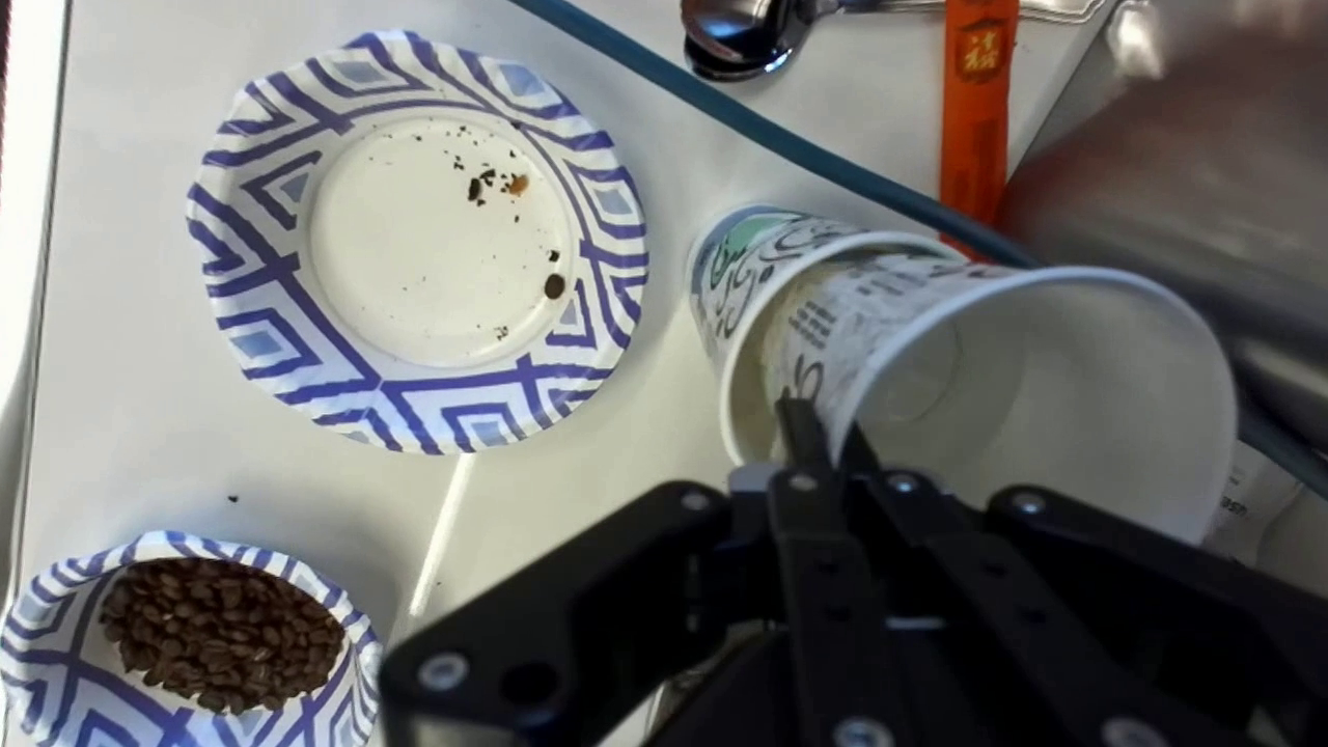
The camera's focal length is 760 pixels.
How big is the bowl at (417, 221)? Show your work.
Physical span ≈ 14.8 cm
Edges: (196, 182), (639, 309)
Apparent span = √((639 − 196)² + (309 − 182)²) = 461 px
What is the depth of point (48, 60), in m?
0.254
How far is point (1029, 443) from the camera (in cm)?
22.0
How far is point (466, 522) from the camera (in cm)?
35.6
